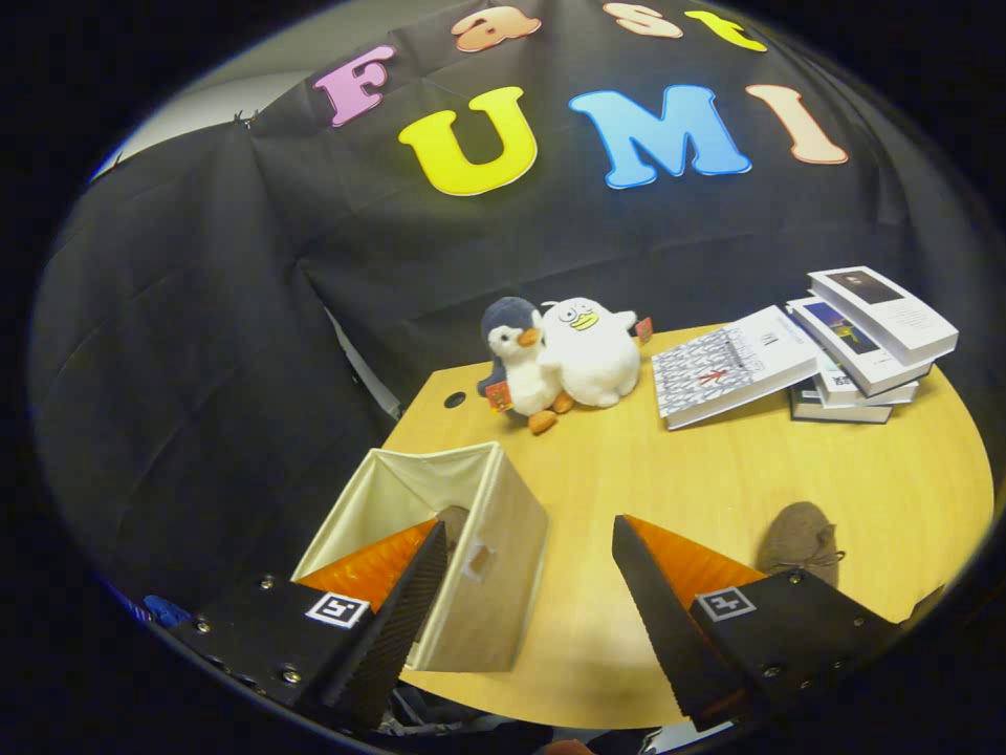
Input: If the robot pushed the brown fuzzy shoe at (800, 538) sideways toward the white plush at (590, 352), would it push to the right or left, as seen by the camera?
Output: left
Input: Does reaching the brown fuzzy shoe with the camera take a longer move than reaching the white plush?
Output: no
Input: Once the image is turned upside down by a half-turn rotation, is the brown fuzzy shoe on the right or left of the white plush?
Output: left
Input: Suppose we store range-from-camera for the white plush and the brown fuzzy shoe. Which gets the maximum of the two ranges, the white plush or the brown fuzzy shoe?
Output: the white plush
